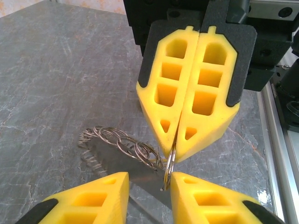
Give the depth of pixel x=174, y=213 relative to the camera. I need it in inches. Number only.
3.4
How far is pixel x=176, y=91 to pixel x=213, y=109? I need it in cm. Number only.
1.9
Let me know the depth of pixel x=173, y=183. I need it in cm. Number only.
8.4
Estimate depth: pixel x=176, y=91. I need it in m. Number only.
0.089
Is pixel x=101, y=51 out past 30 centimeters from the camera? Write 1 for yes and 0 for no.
1
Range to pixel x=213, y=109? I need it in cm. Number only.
8.4
